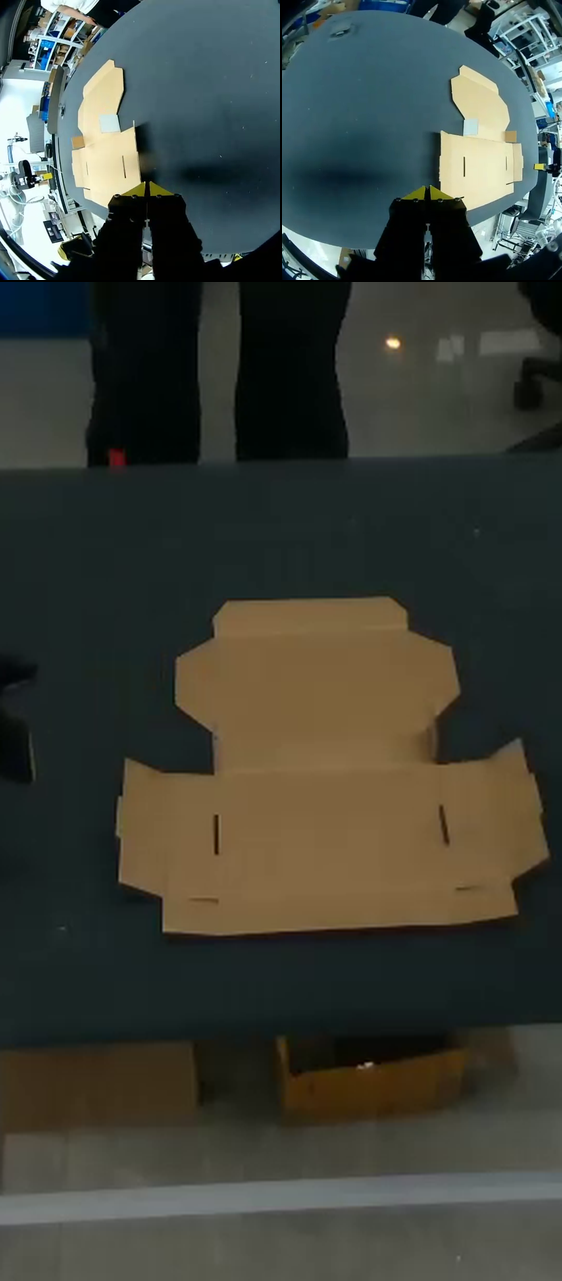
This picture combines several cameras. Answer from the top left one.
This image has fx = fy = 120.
If you measured straight from the spot at pixel (90, 206) to the small grey square located at (109, 123) with a ruler, what would you get?
A) 331 mm
B) 619 mm
A
Estimate depth: the small grey square located at (109, 123).
A) 141 mm
B) 374 mm
C) 230 mm
C
For this image, determine the depth of the spot at pixel (203, 123).
A) 137 mm
B) 535 mm
C) 270 mm
D) 69 mm
A
